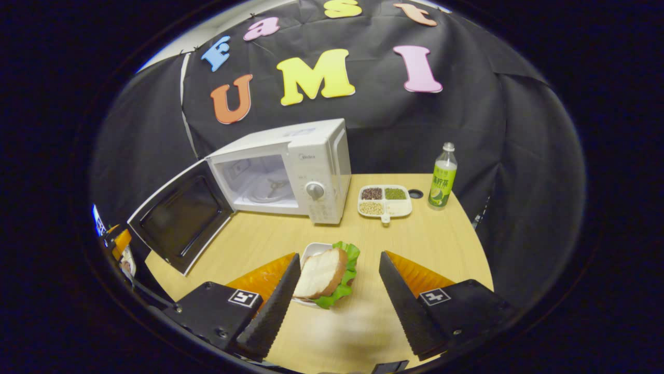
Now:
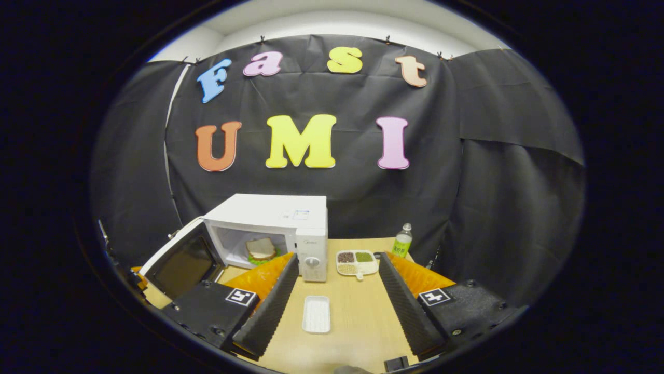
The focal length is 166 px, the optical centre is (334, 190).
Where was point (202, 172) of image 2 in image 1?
[222, 127]
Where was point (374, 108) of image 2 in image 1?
[388, 39]
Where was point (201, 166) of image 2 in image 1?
[220, 121]
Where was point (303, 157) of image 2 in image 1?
[319, 88]
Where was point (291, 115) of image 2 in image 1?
[300, 56]
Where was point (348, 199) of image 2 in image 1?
[376, 126]
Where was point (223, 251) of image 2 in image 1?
[231, 194]
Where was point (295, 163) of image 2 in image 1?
[312, 95]
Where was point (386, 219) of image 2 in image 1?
[425, 155]
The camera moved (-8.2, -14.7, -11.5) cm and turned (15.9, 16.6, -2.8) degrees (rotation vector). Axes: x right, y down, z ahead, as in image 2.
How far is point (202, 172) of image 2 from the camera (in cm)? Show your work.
Match in image 1: (222, 127)
Lens distortion: too large to triangulate
Depth ~ 77.1 cm
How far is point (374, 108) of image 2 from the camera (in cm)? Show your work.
Match in image 1: (388, 39)
Lens distortion: too large to triangulate
Depth ~ 73.7 cm
